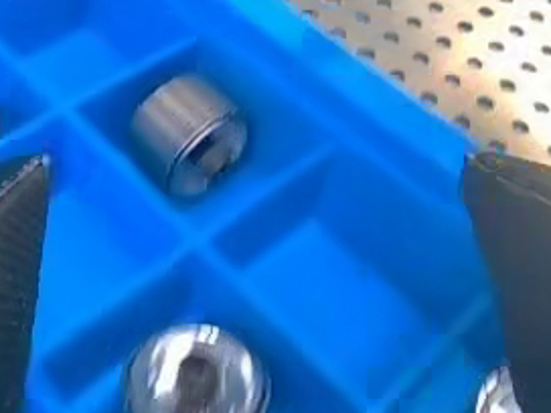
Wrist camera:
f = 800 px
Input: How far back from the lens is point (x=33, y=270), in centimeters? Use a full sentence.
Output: Point (x=33, y=270) sits 9.7 cm from the camera.
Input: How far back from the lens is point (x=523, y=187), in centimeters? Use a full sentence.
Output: Point (x=523, y=187) sits 9.4 cm from the camera.
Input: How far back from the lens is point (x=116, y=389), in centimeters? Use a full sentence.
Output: Point (x=116, y=389) sits 20.4 cm from the camera.
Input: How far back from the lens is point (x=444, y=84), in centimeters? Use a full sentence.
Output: Point (x=444, y=84) sits 30.3 cm from the camera.
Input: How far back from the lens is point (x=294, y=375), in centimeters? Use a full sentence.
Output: Point (x=294, y=375) sits 19.5 cm from the camera.
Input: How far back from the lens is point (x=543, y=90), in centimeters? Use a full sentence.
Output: Point (x=543, y=90) sits 31.0 cm from the camera.
